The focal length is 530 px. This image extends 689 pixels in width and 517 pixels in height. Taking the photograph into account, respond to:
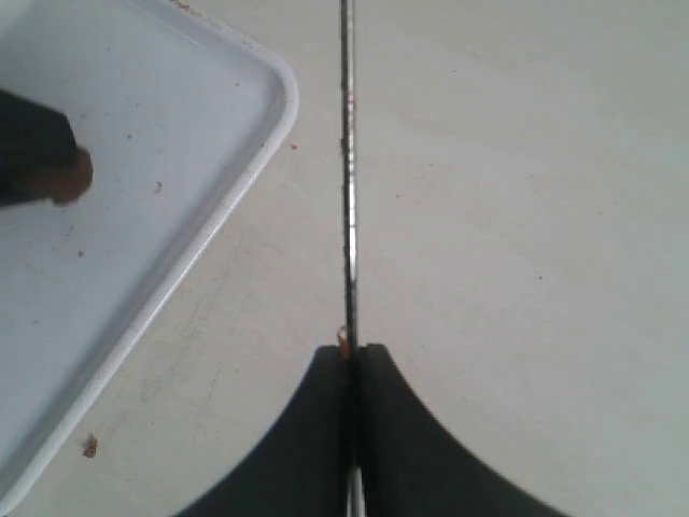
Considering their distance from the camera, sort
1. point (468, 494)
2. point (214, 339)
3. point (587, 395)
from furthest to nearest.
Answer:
point (214, 339) > point (587, 395) > point (468, 494)

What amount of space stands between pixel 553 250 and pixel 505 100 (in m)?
0.077

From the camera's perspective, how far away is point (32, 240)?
0.895 feet

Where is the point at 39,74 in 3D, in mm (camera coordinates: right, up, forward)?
(-167, 90, 296)

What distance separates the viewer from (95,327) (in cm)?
25.8

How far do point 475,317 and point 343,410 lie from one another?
0.507 feet

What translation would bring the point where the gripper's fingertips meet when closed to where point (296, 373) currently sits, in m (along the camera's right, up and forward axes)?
(-0.023, -0.028, 0.122)

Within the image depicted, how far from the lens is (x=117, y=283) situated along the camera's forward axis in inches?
10.30

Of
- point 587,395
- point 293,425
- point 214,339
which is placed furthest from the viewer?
point 214,339

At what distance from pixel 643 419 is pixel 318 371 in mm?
181

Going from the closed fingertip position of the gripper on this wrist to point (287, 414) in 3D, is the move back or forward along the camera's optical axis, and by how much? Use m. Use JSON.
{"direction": "back", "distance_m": 0.032}

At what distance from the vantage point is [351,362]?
10.7 centimetres

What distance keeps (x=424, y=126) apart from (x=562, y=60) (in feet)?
0.245

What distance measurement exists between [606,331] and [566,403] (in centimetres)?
3.6

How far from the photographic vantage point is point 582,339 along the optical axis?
23.1 centimetres

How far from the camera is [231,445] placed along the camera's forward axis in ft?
0.783

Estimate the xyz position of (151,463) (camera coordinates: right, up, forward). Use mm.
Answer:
(-86, -102, 241)

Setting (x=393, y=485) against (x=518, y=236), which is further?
(x=518, y=236)

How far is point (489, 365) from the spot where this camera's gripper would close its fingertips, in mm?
131

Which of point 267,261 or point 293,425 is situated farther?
point 267,261

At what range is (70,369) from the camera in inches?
10.01

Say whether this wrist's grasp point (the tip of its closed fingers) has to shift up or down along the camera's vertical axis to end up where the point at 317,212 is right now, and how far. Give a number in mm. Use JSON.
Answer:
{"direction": "up", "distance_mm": 46}

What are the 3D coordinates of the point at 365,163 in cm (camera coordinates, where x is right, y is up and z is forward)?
(1.1, 3.7, 26.2)

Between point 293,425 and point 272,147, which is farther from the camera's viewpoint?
point 272,147

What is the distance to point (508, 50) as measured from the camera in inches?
10.57

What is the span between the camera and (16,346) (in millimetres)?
260

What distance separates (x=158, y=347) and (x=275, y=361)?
0.187 feet
